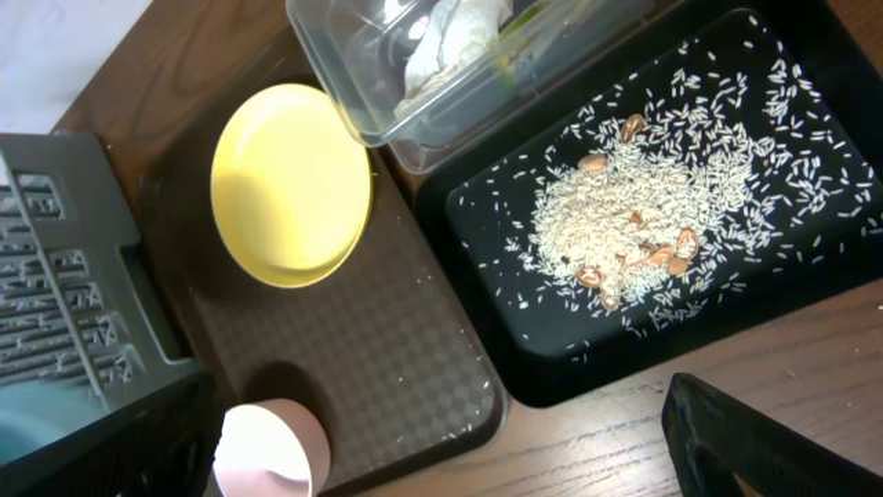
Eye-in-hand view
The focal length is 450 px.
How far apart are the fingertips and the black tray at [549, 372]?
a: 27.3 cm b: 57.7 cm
a: 27.3 cm
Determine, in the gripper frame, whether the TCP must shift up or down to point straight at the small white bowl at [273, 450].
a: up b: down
b: down
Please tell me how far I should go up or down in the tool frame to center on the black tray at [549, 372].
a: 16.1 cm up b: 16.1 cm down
b: 16.1 cm down
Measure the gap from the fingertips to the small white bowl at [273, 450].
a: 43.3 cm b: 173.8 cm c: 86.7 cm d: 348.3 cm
a: 43.3 cm
